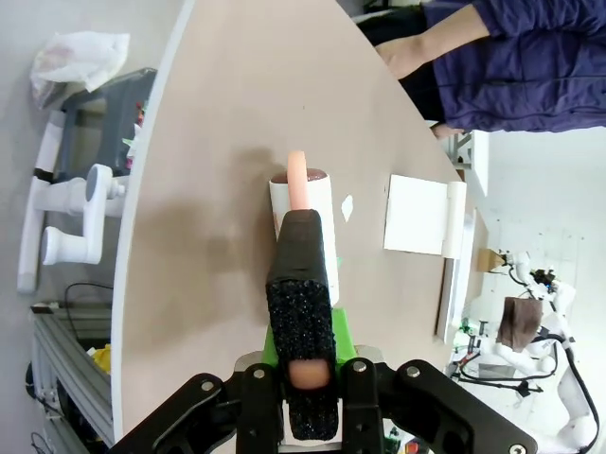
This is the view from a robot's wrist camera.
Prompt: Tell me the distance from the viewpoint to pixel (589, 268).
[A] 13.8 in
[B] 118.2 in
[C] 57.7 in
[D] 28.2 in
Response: B

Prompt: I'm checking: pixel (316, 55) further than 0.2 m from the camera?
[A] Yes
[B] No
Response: A

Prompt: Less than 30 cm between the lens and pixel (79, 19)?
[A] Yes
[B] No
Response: B

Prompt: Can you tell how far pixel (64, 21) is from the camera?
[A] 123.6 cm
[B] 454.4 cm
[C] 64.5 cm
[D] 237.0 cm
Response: C

